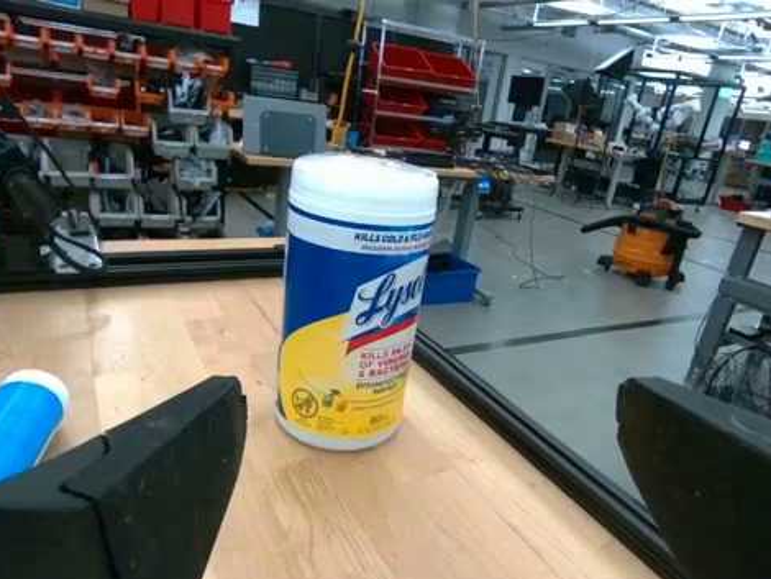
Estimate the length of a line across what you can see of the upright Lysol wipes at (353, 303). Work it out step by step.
True size: about 9.6 cm
Edges: (285, 295), (418, 311)
Size in pixels = sqrt((418 - 285)^2 + (311 - 295)^2) = 134 px
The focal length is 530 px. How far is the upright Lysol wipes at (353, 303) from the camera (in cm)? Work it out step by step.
Distance from the camera = focal length * true size / size in pixels = 530 * 9.6 / 134 = 38.0 cm
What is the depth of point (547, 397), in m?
2.124
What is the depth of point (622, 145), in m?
5.184
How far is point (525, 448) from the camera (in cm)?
43.0
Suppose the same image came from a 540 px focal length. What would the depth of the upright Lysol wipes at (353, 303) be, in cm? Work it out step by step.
Distance from the camera = focal length * true size / size in pixels = 540 * 9.6 / 134 = 38.7 cm
